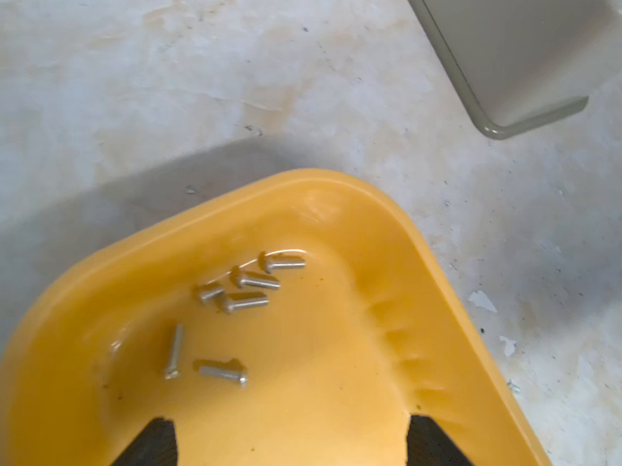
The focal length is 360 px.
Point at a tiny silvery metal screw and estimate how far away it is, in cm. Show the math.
Position in the image: (237, 376)
Edges: (199, 372), (246, 378)
Size in the image = sqrt((246 - 199)^2 + (378 - 372)^2) = 47 px
Real size: about 2.4 cm
Distance from the camera = focal length * real size / size in the image = 360 * 2.4 / 47 = 18.4 cm
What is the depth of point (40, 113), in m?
0.200
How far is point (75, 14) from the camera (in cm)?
22.3
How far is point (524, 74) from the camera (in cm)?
23.7
